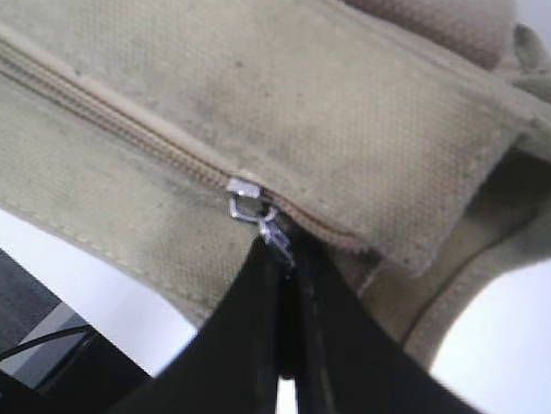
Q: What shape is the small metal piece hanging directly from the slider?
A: It is a small open loop, roughly ring-shaped.
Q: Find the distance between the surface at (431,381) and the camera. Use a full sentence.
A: The distance from the camera to the surface at (431,381) comes out to 2.7 inches.
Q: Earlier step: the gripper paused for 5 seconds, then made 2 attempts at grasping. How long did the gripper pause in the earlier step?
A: The gripper paused for 5 seconds.
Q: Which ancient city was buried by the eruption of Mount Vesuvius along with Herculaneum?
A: Pompeii
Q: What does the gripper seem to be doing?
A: Pulling a zipper on a fabric bag or pouch
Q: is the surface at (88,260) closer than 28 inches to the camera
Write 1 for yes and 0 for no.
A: 1
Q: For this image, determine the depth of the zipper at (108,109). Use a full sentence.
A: From the lens, the zipper at (108,109) is about 4.6 inches away.
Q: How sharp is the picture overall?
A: The picture is somewhat soft and grainy, with the dark gripper at the bottom looking blurry.
